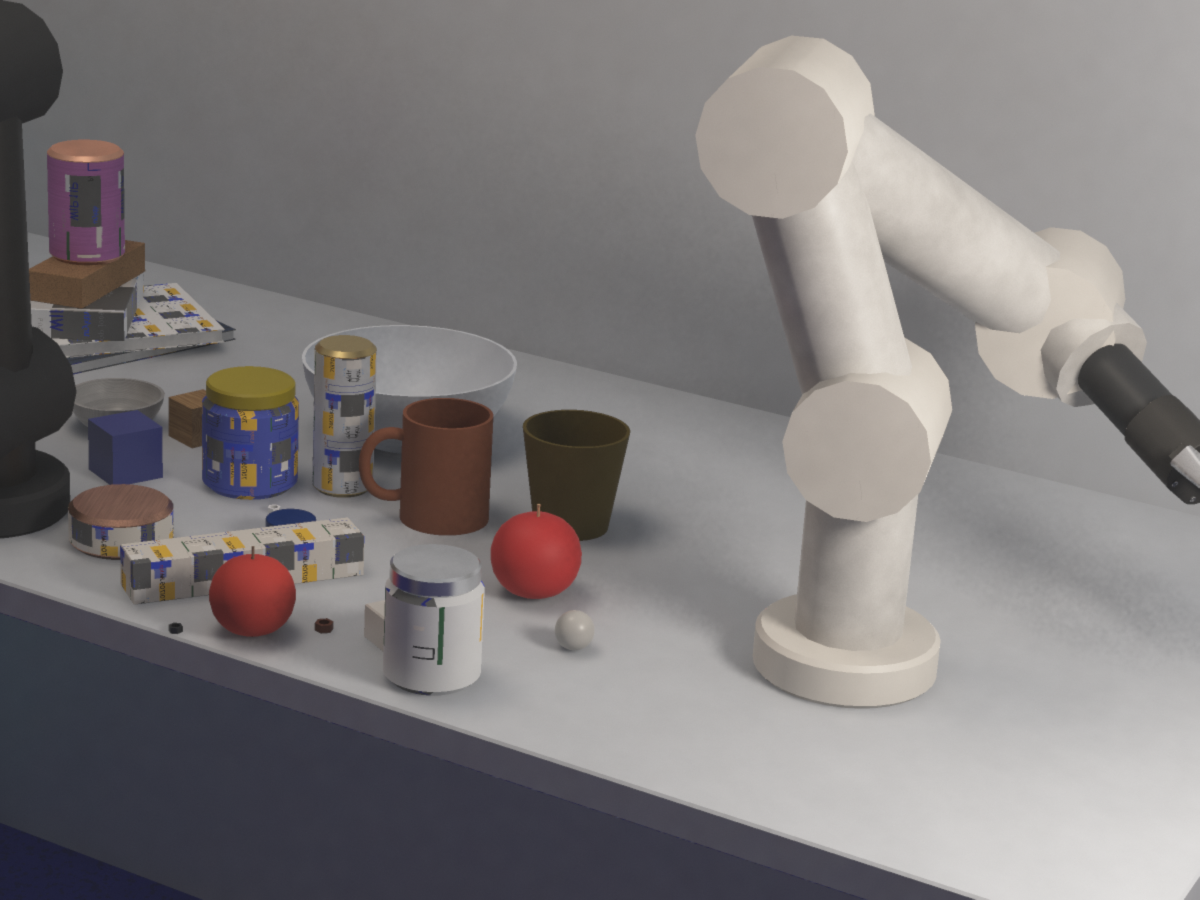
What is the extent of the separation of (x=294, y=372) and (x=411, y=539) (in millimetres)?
423

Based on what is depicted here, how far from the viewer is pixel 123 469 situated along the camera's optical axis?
2171 millimetres

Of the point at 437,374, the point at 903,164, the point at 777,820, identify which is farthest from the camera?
the point at 437,374

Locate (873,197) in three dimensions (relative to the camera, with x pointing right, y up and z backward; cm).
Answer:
(19.7, 18.2, -180.2)

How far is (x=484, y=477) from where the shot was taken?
6.946 ft

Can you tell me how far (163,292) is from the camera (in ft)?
8.535

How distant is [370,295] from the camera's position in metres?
2.644

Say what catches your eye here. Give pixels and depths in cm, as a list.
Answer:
- nut (324, 625): 192.2 cm
- can (118, 518): 202.0 cm

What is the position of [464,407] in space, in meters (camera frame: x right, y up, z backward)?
(-0.116, 0.036, -2.149)

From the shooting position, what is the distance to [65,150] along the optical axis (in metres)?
2.448

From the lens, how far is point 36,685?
10.069 ft

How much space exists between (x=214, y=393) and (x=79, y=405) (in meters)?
0.186

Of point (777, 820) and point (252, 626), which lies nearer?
point (777, 820)

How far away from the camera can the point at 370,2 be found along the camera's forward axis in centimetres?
253.6

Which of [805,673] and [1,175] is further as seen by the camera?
[1,175]

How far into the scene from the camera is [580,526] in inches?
83.22

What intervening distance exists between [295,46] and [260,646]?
90.4 cm

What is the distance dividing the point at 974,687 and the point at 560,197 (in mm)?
799
